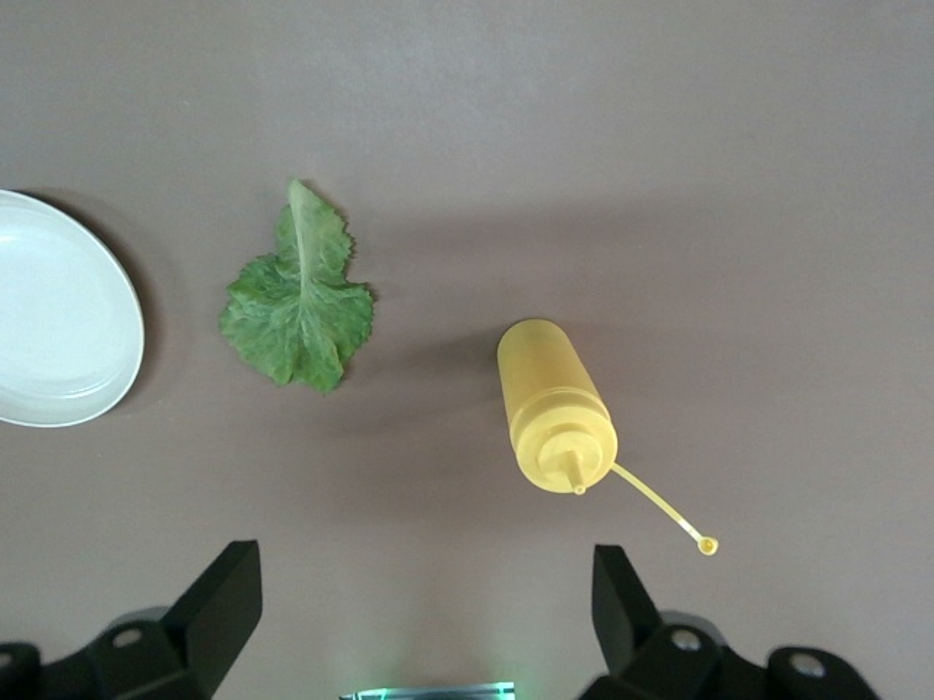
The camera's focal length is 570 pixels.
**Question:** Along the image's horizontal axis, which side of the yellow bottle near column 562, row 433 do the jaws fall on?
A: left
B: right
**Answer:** A

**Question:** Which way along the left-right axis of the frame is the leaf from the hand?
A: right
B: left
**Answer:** B

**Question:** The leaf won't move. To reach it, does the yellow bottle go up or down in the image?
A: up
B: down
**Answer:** A

